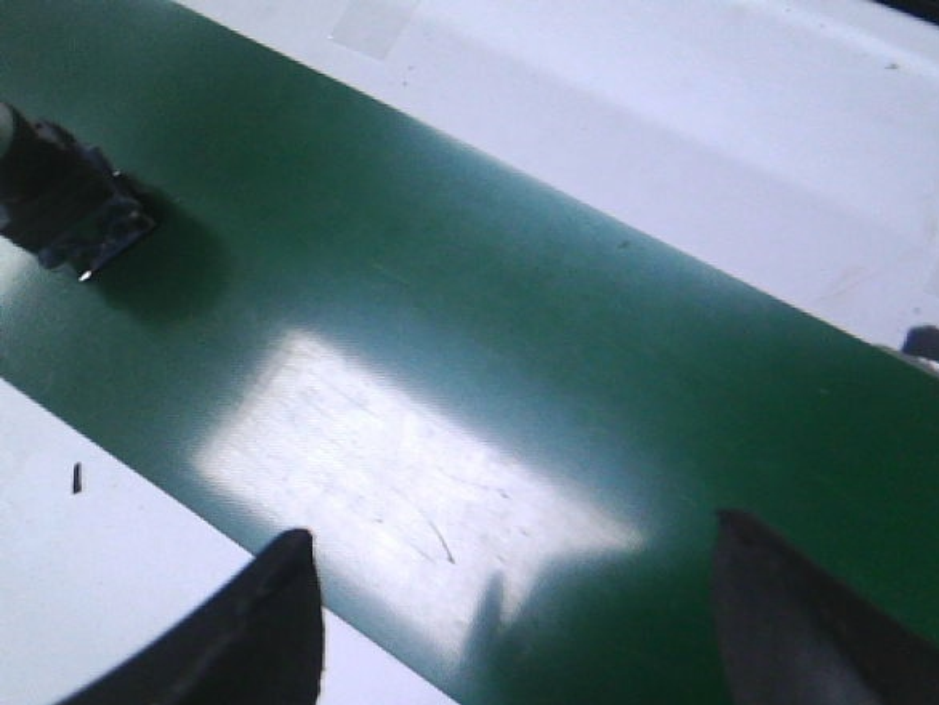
distance left right from fingers to the button at (56, 199)?
14.4 cm left
To get the button at (56, 199) straight ahead of the gripper, up or down in its camera view?
up
Would the button at (56, 199) remain out ahead of the end effector after it moves 20 cm forward? Yes or no?
no
